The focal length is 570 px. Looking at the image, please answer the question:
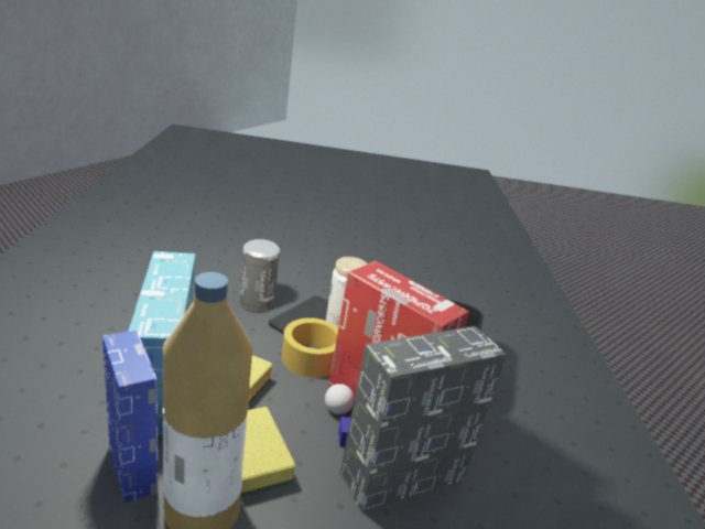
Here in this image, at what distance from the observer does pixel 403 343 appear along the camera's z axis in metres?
0.660

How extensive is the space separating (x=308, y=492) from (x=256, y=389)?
0.608 ft

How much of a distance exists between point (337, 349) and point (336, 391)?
63mm

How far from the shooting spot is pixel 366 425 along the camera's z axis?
663 mm

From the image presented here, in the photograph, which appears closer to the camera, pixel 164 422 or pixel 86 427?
pixel 164 422

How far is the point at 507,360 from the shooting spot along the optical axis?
3.396 feet

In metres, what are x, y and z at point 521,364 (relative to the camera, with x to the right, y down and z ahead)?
(0.303, 0.179, 1.033)

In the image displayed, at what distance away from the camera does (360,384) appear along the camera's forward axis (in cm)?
66.6

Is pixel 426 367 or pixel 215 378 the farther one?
pixel 426 367

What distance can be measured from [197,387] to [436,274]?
847mm

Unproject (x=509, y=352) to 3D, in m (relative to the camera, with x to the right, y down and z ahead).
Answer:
(0.289, 0.162, 1.062)

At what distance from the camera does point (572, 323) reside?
1193 millimetres

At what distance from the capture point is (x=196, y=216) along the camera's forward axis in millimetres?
1382

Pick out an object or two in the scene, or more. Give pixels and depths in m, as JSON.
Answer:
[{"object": "box", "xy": [131, 413], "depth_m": 0.595}, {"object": "can", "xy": [259, 274], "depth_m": 1.009}, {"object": "bottle", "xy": [205, 410], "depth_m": 0.539}]

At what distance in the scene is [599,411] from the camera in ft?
3.107

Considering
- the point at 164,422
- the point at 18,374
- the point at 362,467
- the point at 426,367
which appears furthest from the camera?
the point at 18,374

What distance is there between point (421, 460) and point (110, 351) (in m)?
0.390

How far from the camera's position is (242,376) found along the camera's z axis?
547 mm
